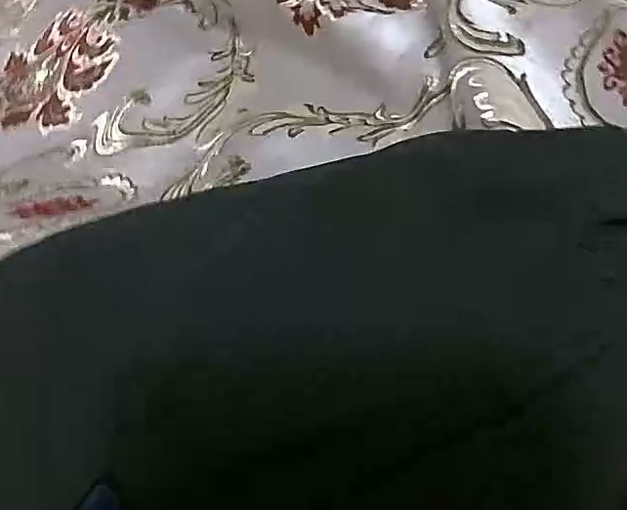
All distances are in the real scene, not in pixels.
### What is the distance between the spot at (472, 492) and the spot at (129, 415), measured point to point?
2.6 in

### The spot at (267, 472) vs the spot at (28, 177): is the first one farther from the camera? Answer yes or no.
No

### How much more distant than the spot at (240, 421) is the spot at (263, 144)?
4.9 in

### Give the depth of the spot at (406, 400) relative to the camera.
3.9 in

### Tell me the distance from the viewpoint to the spot at (472, 492).
3.6 in

